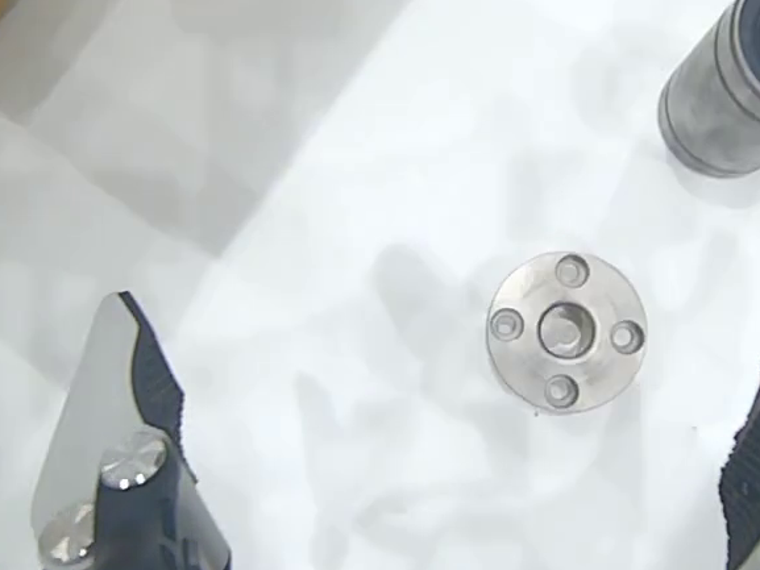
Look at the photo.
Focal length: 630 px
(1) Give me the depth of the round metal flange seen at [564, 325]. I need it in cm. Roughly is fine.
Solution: about 23 cm
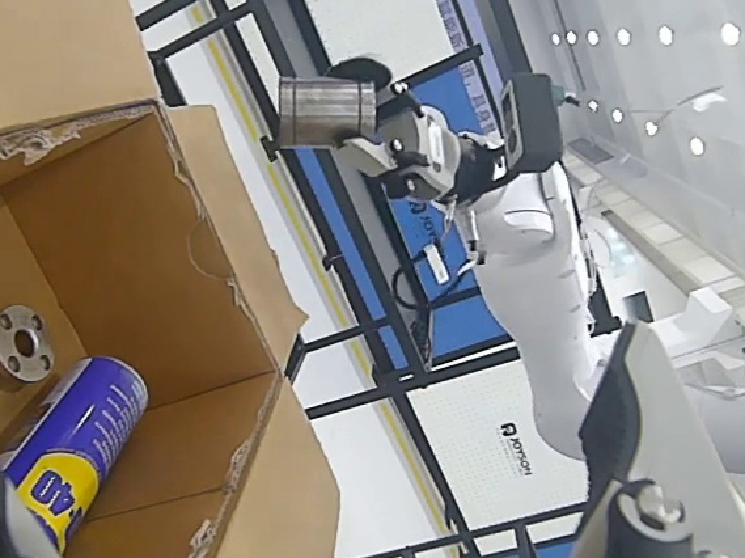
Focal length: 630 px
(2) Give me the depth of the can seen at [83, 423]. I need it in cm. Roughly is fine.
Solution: about 40 cm
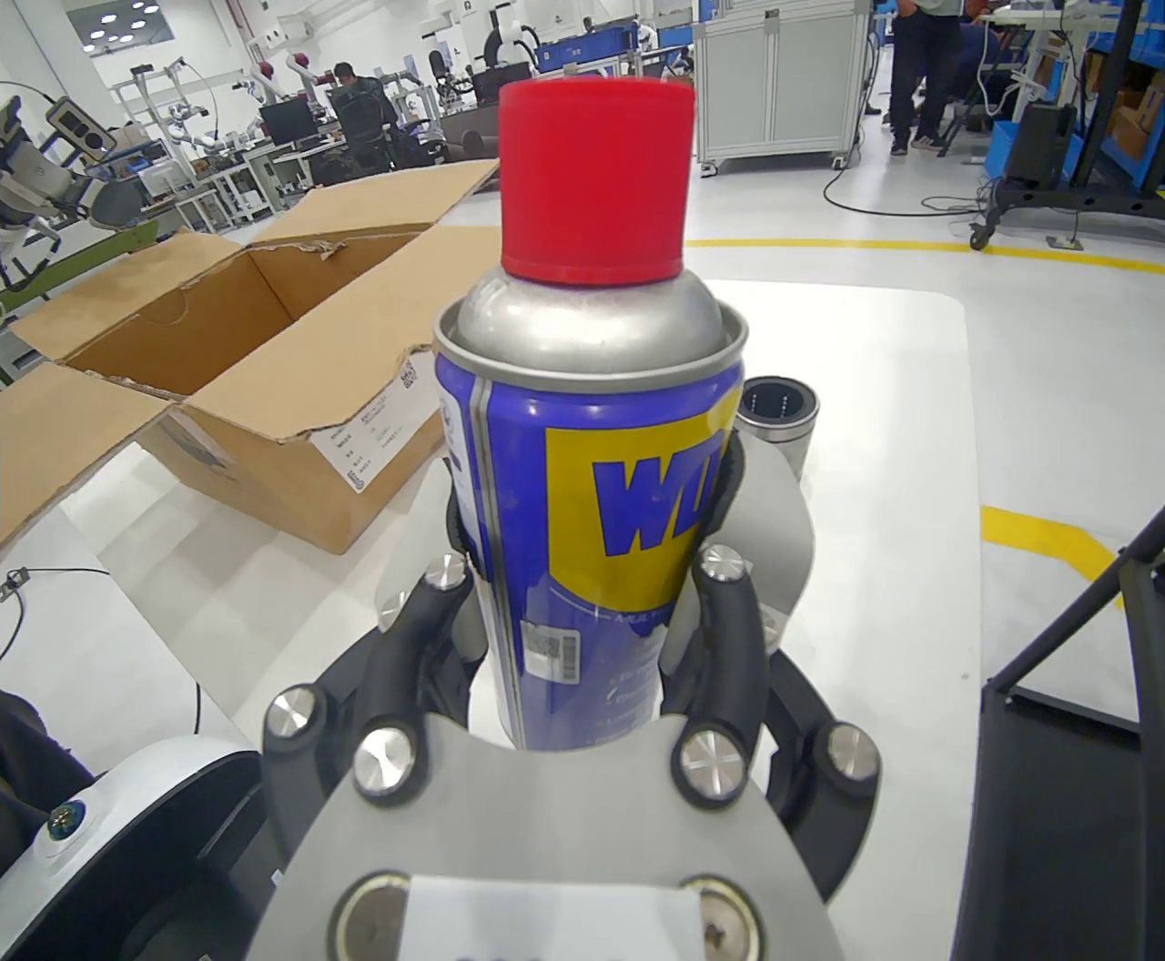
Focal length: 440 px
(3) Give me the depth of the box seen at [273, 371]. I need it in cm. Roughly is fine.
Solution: about 23 cm
